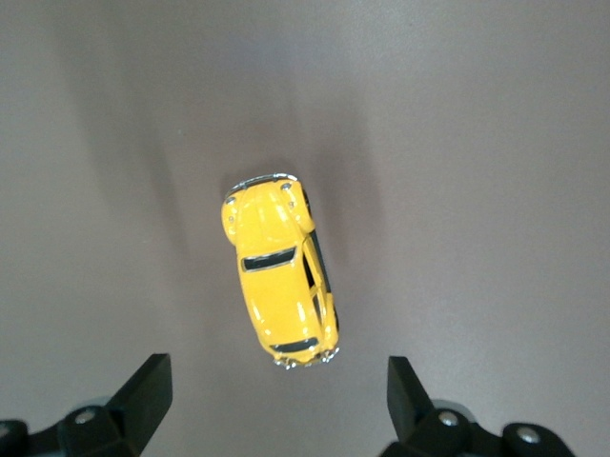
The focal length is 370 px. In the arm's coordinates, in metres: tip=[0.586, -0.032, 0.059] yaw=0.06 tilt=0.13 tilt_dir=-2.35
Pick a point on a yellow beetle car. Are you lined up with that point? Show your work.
Yellow beetle car: pixel (268, 223)
Spot straight below the gripper: (291, 334)
Gap right in the image ~ -0.012 m
Gap up in the image ~ 0.058 m
Image right, in the arm's axes = (cos(yaw), sin(yaw)) = (cos(0.06), sin(0.06)) = (0.998, 0.060)
Image up, in the arm's axes = (-sin(yaw), cos(yaw)) = (-0.060, 0.998)
Move = gap right * image right + gap up * image up = -0.012 * (0.998, 0.060) + 0.058 * (-0.060, 0.998) = (-0.015, 0.057) m
Goal = tip + move = (0.586, -0.032) + (-0.015, 0.057) = (0.571, 0.025) m
Distance to move = sqrt((-0.015)**2 + 0.057**2) = 0.059 m
Lined up (within 0.02 m)? 0.059 >= 0.02, so no
